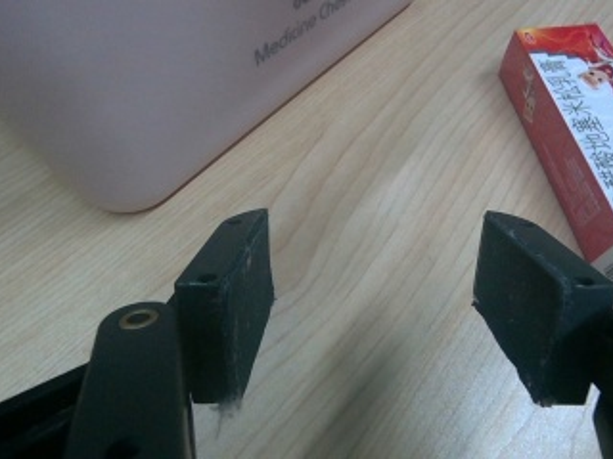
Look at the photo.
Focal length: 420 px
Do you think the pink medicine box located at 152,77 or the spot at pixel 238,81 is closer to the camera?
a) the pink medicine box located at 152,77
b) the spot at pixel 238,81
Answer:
a
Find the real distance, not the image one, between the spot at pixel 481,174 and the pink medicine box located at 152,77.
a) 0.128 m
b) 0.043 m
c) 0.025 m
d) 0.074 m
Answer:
a
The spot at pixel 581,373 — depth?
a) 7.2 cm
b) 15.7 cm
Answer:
a
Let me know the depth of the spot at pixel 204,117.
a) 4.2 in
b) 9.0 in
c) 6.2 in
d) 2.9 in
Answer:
c
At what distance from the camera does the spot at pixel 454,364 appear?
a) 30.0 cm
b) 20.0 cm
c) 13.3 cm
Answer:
c
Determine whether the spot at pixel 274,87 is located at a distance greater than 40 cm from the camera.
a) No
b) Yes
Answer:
a
